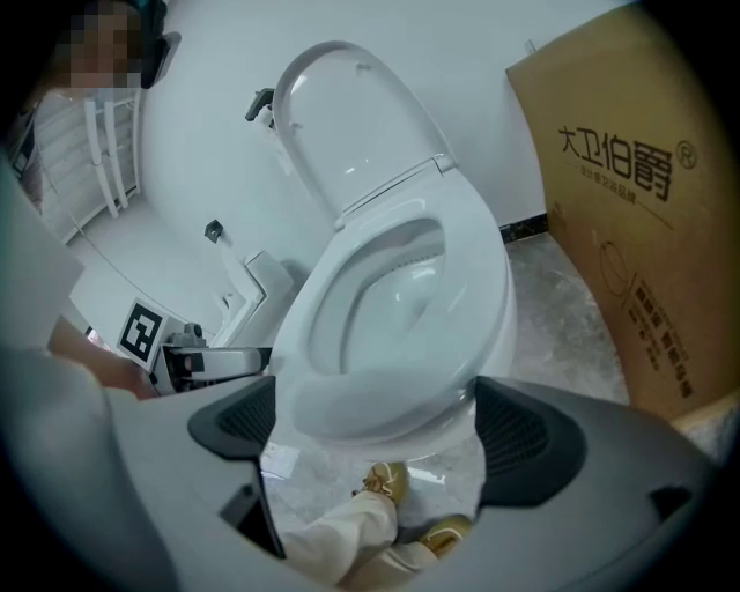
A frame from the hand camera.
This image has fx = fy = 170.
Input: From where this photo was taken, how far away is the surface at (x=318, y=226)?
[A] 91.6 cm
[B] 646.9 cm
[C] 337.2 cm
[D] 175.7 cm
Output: A
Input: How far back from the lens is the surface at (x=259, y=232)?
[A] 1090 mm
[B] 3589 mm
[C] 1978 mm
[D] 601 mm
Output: A
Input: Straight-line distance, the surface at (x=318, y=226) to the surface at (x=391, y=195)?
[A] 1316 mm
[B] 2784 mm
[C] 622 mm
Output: C
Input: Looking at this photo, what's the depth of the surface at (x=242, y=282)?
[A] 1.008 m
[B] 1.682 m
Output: A
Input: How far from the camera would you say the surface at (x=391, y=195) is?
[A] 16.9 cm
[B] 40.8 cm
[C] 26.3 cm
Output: B
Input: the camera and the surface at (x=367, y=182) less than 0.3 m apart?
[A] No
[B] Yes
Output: A
